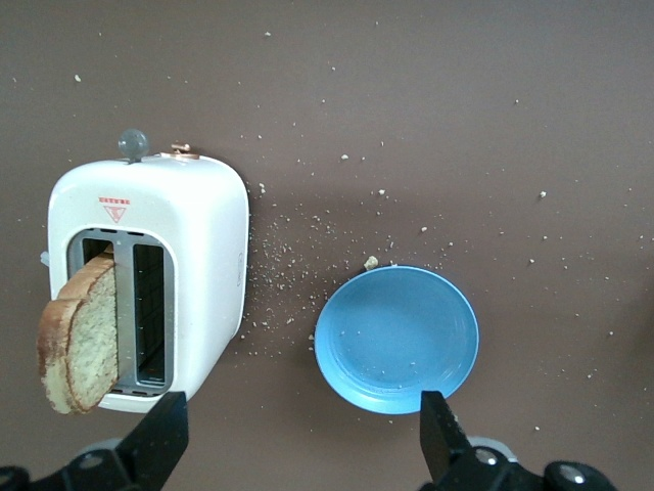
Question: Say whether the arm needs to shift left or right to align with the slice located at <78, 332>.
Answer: Left.

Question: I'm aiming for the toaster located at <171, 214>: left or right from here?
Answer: Left.

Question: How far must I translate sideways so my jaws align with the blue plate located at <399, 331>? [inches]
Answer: Right by 3.7 inches.

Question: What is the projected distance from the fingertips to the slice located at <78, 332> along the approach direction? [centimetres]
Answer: 11.0 centimetres.

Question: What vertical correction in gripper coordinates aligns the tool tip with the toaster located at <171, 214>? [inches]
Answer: Up by 3.0 inches.

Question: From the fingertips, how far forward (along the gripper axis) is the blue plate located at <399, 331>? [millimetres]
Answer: 322 millimetres.

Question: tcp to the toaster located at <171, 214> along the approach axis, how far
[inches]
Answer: 5.7 inches.

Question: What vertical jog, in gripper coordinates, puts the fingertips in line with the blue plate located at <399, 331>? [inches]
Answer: Down by 2.7 inches.

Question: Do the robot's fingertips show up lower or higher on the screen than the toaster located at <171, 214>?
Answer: Lower.

